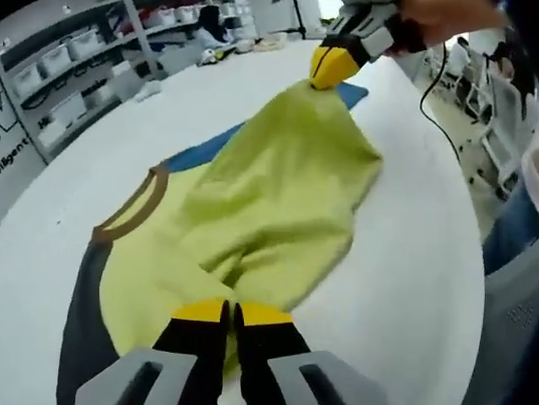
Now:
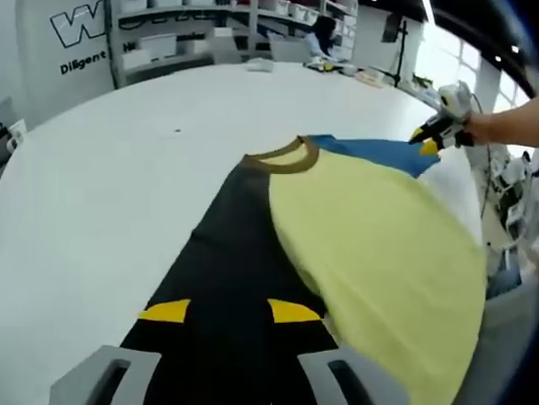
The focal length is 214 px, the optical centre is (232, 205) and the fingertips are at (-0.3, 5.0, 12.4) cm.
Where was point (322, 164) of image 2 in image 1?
[168, 194]
